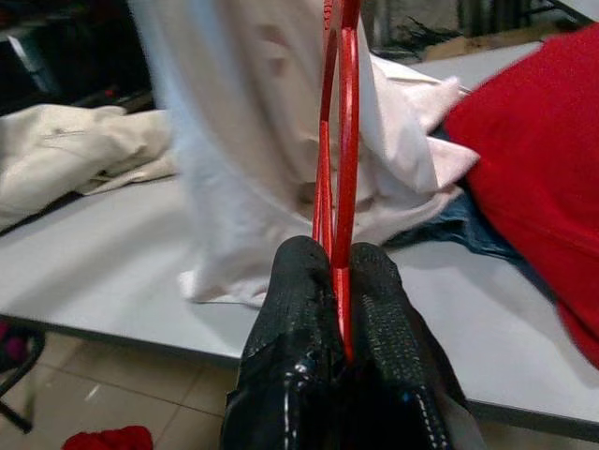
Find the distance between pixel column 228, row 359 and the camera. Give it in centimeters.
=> 25.1
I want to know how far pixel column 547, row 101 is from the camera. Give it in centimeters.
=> 25.6
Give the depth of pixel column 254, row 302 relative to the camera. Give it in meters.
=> 0.280
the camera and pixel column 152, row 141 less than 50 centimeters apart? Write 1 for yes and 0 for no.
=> 0
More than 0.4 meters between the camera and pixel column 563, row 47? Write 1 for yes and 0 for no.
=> 0
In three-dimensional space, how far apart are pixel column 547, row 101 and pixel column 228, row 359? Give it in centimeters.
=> 27.8
